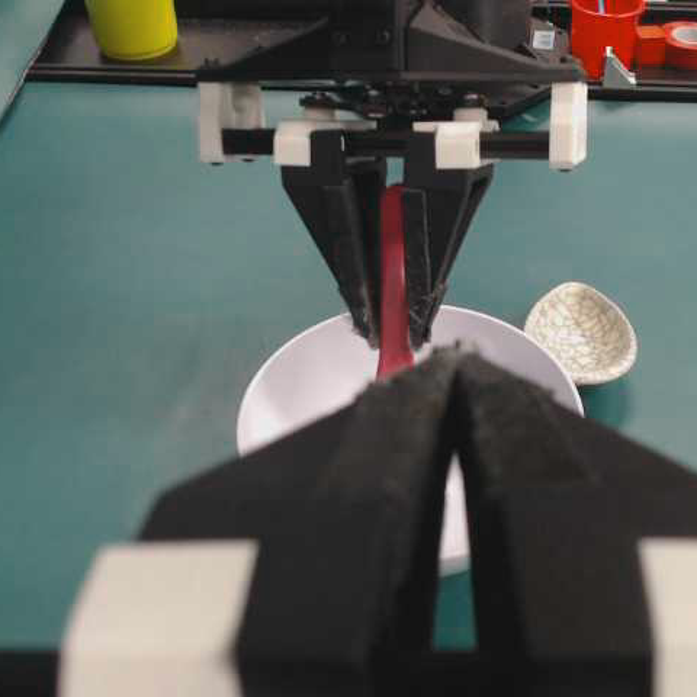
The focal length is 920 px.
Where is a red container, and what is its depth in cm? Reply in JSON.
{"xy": [604, 31], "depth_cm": 80.5}
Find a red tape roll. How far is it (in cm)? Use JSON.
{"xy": [696, 42], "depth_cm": 85.0}
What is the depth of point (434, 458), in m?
0.090
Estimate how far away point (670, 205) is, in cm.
66.6
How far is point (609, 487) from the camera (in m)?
0.070
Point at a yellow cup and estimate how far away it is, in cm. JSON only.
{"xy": [132, 25], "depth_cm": 78.6}
